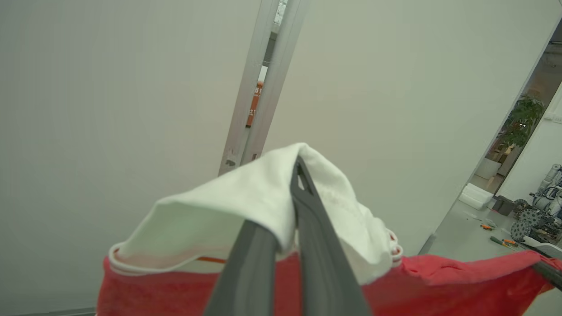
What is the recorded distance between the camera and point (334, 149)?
535 millimetres

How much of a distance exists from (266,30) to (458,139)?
70.6 cm

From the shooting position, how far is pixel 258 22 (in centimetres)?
37.0

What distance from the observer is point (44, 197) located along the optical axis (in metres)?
0.36

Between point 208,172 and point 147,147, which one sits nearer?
point 147,147

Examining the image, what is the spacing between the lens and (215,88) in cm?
38.8

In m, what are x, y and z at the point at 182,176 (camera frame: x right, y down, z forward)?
(-0.193, 0.036, 0.431)

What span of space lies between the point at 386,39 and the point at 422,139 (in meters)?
0.32

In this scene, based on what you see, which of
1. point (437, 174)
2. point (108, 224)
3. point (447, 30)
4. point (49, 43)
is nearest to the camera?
point (49, 43)

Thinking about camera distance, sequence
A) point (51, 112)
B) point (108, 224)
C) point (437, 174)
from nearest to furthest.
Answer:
point (51, 112)
point (108, 224)
point (437, 174)

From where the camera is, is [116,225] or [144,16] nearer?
[144,16]

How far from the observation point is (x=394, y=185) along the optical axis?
67.3 cm

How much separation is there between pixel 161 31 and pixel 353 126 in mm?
429

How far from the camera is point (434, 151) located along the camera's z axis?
679mm

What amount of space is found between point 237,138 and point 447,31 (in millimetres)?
544

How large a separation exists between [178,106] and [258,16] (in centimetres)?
20.9

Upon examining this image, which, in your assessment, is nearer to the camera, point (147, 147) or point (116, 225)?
point (147, 147)

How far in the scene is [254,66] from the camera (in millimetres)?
396

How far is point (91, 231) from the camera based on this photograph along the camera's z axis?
1.349 ft

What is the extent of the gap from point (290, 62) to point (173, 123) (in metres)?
0.24

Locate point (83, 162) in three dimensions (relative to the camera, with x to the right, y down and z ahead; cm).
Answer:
(-33.2, 0.7, 35.9)

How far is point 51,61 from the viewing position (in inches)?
11.46

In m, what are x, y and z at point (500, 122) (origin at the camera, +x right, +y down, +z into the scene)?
(0.713, -0.114, 0.685)
